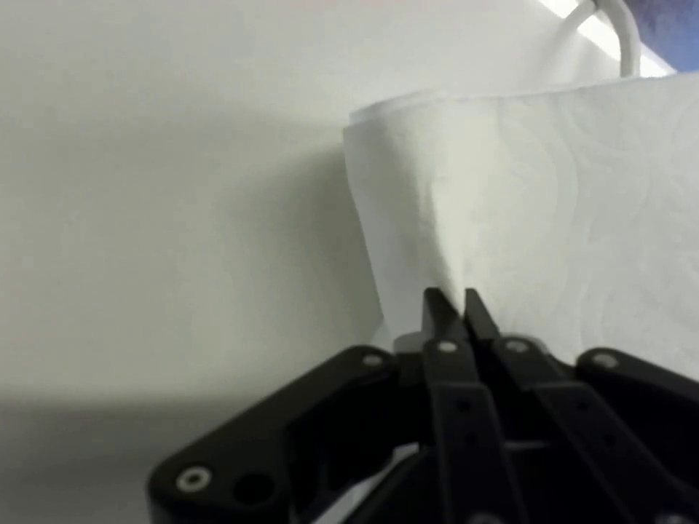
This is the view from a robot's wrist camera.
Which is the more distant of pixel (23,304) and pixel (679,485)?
pixel (23,304)

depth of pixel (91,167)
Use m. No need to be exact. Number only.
0.19

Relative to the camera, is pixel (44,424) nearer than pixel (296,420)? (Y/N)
N

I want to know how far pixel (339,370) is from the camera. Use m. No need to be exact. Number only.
0.12

